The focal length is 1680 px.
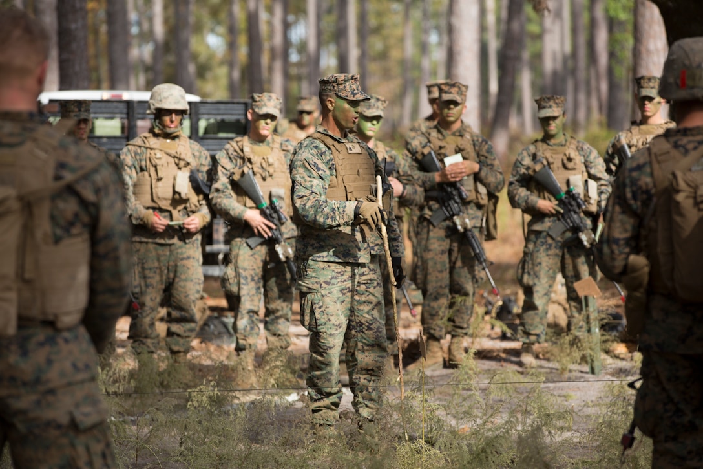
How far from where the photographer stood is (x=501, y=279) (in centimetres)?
2636

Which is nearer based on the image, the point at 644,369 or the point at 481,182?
the point at 644,369

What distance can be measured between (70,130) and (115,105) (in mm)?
15354

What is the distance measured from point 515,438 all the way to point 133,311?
552 cm

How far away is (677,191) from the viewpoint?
22.0 ft

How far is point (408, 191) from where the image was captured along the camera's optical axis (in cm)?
1507

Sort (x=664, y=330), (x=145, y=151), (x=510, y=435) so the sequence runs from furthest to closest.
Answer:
1. (x=145, y=151)
2. (x=510, y=435)
3. (x=664, y=330)

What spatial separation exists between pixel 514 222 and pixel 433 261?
17.9m

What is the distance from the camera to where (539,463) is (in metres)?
8.45

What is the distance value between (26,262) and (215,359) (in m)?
8.54

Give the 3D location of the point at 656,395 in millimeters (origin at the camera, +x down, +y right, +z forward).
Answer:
(672, 1273, 7027)

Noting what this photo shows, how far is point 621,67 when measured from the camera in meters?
69.8

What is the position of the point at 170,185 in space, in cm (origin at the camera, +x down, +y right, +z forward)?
(-42, -153, 1422)

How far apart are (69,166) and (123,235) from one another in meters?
0.43

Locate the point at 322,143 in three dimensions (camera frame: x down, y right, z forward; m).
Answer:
(-0.57, -0.18, 10.52)

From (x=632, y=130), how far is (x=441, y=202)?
6.59 ft

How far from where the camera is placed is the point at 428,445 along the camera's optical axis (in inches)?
376

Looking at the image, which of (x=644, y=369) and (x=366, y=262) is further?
(x=366, y=262)

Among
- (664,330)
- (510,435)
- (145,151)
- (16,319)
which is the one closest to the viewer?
(16,319)

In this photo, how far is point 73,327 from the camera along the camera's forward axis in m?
5.85

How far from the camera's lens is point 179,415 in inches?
479

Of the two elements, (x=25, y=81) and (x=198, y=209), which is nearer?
(x=25, y=81)

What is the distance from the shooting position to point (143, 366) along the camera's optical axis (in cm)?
1366
